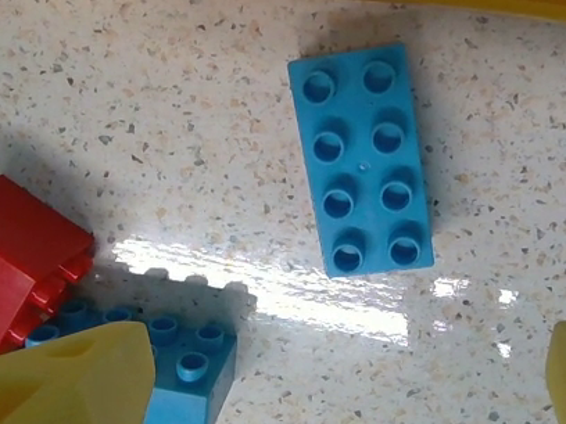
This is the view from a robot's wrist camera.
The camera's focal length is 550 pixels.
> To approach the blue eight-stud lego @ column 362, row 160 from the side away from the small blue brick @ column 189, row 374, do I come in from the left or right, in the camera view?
right
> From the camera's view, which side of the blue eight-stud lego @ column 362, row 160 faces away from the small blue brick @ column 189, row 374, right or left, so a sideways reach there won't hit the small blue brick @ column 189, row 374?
right
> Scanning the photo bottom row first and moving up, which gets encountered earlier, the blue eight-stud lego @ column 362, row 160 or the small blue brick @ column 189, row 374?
the small blue brick
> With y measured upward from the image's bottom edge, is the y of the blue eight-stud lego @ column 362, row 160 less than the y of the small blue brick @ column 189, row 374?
no
